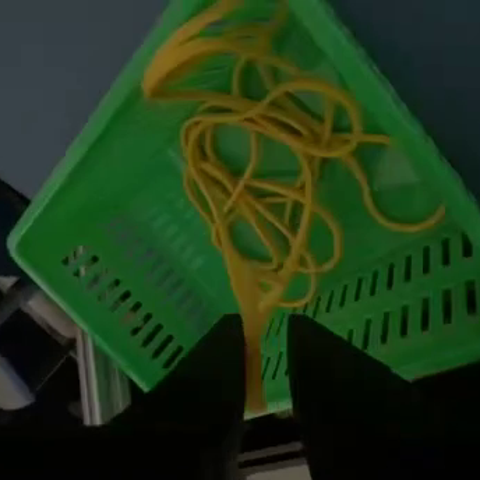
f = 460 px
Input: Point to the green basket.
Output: (410, 300)
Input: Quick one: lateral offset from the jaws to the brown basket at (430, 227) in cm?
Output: Not in this picture
